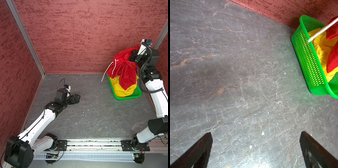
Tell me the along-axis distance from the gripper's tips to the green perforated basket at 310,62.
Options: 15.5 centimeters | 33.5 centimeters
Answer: 33.5 centimeters
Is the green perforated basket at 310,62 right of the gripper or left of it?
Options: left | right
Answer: right
